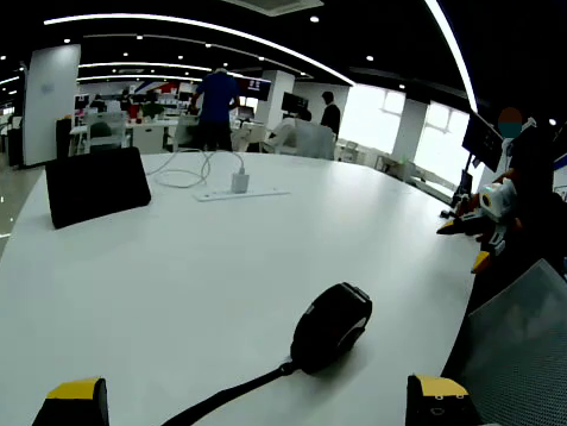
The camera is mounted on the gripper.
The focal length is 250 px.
What depth would a depth sensor at the camera report for the tape measure at pixel x=331, y=324? (in meters) No need to be exact.
Answer:
About 0.2 meters.
what is distance of the surface at x=138, y=67 to the camera
(in meters) No need to be exact.
Answer:
About 5.4 meters.
From the camera, how far is the surface at x=383, y=87? (in meters) No need to be exact.
Answer:
About 5.4 meters.
The tape measure at pixel x=331, y=324 and the surface at x=60, y=260: distance? (in meters) No need to be exact.
Answer:
About 0.4 meters.
how far away is the surface at x=60, y=260 from the camera in this shot
(in meters) No need to be exact.
Answer:
About 0.3 meters.
Now determine: the surface at x=133, y=212 or the surface at x=291, y=62, which is farther from the camera?
Answer:
The surface at x=291, y=62.
